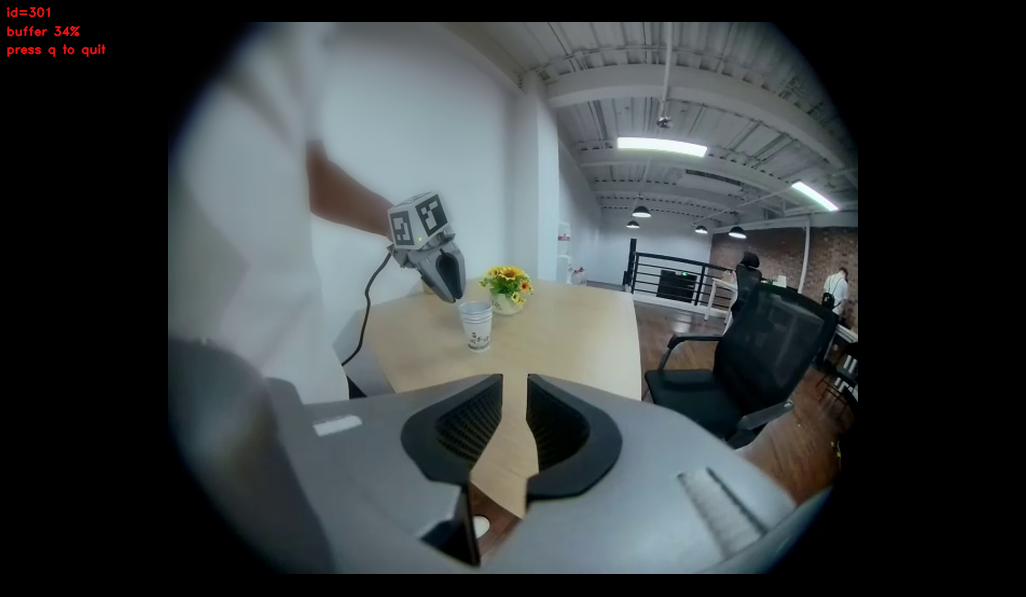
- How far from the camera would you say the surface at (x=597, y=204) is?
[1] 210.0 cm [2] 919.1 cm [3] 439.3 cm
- [3]
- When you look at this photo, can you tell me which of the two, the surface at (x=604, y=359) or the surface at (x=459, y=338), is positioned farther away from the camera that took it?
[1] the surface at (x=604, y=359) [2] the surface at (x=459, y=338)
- [2]
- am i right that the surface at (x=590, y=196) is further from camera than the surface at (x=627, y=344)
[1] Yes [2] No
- [1]
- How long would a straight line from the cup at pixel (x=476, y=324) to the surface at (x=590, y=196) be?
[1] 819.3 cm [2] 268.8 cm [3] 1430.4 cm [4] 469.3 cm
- [4]
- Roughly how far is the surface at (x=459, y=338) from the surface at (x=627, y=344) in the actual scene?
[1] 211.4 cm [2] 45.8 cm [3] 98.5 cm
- [2]
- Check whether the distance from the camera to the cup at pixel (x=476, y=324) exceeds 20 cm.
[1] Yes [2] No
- [1]
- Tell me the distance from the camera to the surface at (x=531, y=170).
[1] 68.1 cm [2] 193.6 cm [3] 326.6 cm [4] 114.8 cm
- [4]
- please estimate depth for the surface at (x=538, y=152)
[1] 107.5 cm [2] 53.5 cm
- [1]
